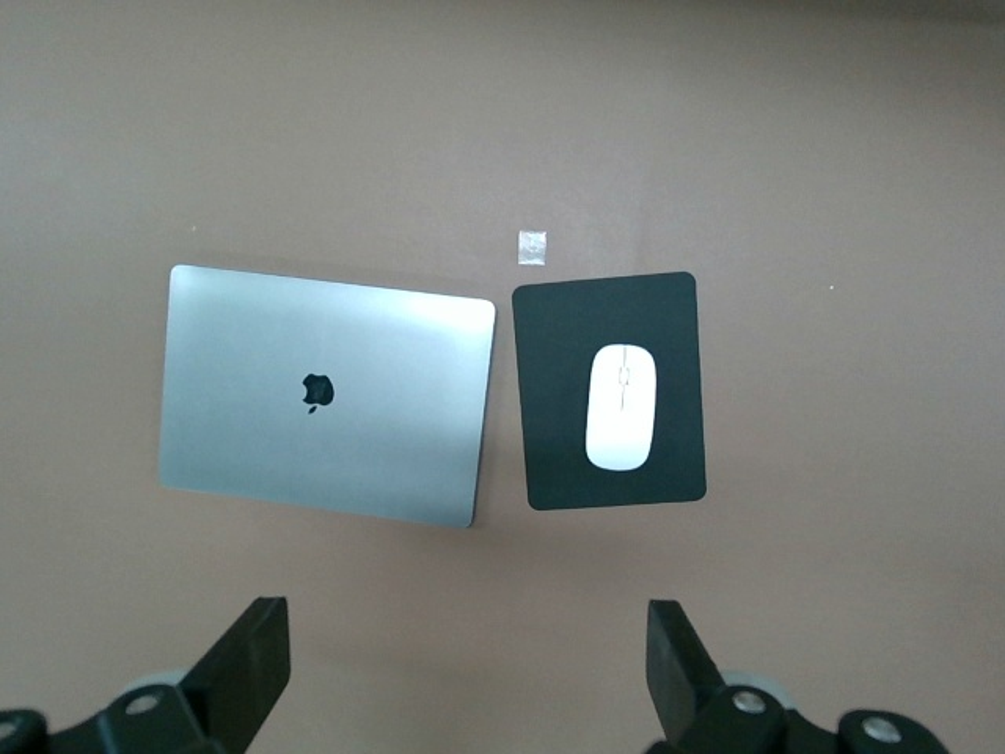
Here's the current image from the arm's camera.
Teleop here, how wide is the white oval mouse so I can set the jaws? 0.06 m
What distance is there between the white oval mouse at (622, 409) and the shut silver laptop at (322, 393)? 0.27 m
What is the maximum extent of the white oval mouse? 0.12 m
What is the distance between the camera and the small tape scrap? 0.54 m
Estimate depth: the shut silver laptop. 0.56 m
